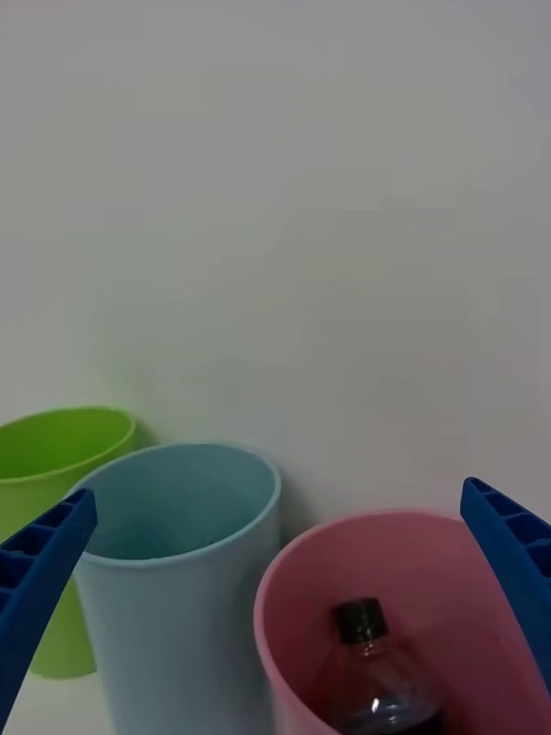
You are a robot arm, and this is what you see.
Tell me if the bottle at pixel 378,685 is nearer to the camera than 0.2 m. (yes/no) No
Tell me if the spot at 511,167 is nearer to the camera than 0.2 m. (yes/no) No
Tell me if the spot at 60,300 is nearer to the camera than 0.3 m. (yes/no) No
Tell me if the spot at 523,351 is nearer to the camera than 0.7 m. (yes/no) Yes
Tell me if the spot at 279,332 is nearer to the camera than 0.2 m. (yes/no) No
